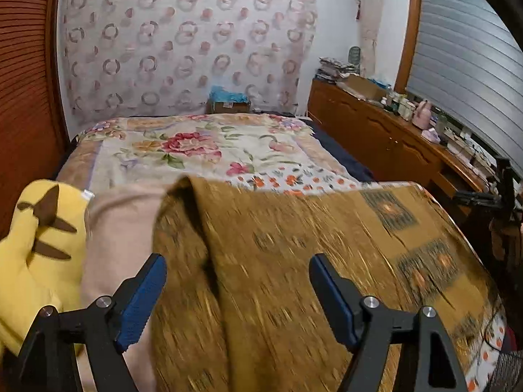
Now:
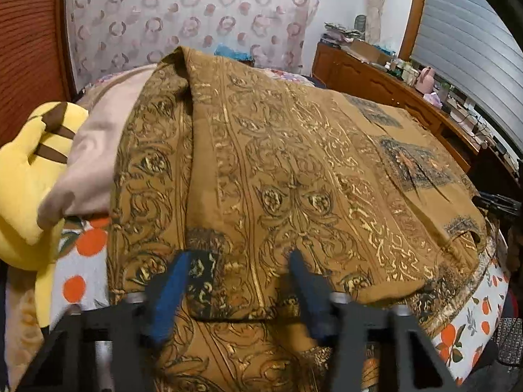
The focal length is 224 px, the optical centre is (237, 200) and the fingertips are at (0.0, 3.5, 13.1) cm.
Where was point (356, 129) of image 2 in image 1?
[377, 255]
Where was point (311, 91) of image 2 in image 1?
[333, 206]
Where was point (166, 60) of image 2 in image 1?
[173, 195]
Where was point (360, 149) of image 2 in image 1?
[380, 285]
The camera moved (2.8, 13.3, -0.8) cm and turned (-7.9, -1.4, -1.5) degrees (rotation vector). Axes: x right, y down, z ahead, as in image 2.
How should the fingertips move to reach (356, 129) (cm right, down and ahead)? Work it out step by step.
Same point in image 1: (377, 255)
Lens distortion: too large to triangulate
Depth by eye ≈ 24.3 cm
Right of the camera ≈ 15.2 cm
Down from the camera ≈ -9.1 cm
Offset = (right, down, depth) − fingertips = (15.2, -9.1, 24.3) − (0.0, 3.5, 13.1) = (15.2, -12.6, 11.2) cm
Between the fingers? no
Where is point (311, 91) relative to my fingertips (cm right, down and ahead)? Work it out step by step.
Same point in image 1: (333, 206)
Lens distortion: too large to triangulate
Depth by eye ≈ 28.0 cm
Right of the camera ≈ 10.7 cm
Down from the camera ≈ -15.7 cm
Offset = (right, down, depth) − fingertips = (10.7, -15.7, 28.0) − (0.0, 3.5, 13.1) = (10.7, -19.2, 14.9) cm
Between the fingers? no
